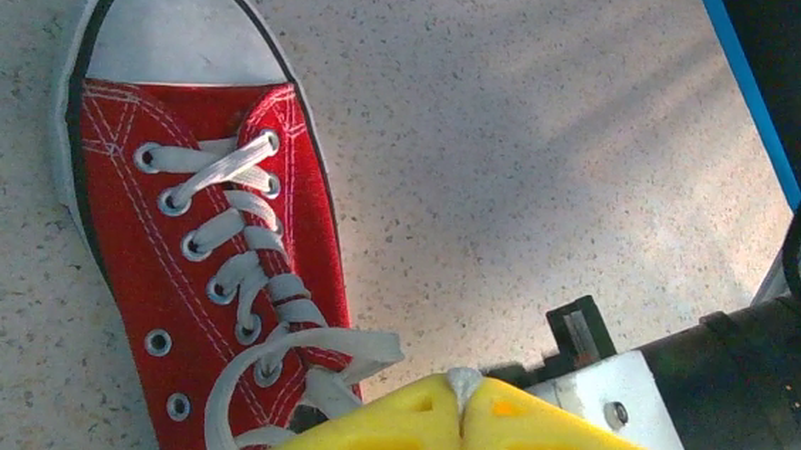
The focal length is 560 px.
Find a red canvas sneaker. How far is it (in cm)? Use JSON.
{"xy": [191, 179], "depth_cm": 17.5}
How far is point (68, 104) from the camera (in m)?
0.165
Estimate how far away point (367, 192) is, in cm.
26.9
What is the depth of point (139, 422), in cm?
19.0
